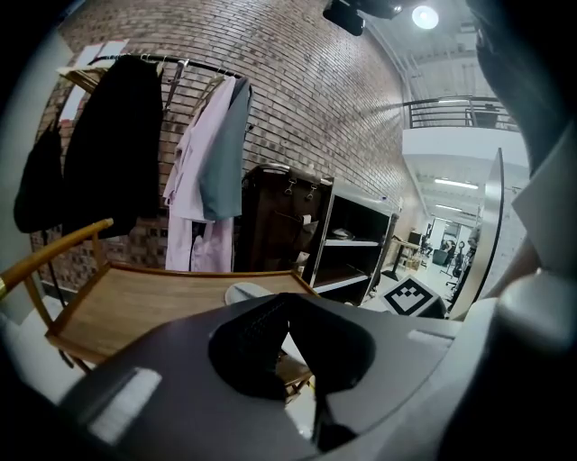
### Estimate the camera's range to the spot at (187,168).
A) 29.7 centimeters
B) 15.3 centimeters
A) 29.7 centimeters

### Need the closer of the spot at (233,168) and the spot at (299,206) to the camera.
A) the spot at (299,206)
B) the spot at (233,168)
B) the spot at (233,168)

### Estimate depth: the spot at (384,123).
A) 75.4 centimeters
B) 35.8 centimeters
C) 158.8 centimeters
C) 158.8 centimeters

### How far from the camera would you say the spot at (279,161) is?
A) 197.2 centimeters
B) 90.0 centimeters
B) 90.0 centimeters

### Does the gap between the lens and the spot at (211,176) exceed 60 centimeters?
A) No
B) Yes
A) No

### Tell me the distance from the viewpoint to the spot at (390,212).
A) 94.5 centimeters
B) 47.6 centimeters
A) 94.5 centimeters

